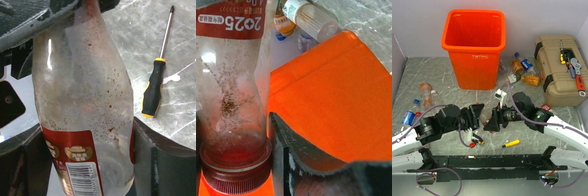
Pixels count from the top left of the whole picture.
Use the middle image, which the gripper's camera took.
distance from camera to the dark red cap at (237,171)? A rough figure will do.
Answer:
12 cm or so.
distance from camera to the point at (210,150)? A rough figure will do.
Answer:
11 cm or so.
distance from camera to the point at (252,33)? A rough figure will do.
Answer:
8 cm or so.
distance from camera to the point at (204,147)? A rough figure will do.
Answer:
12 cm or so.
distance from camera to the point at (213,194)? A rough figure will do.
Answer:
34 cm or so.
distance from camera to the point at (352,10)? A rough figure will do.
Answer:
41 cm or so.
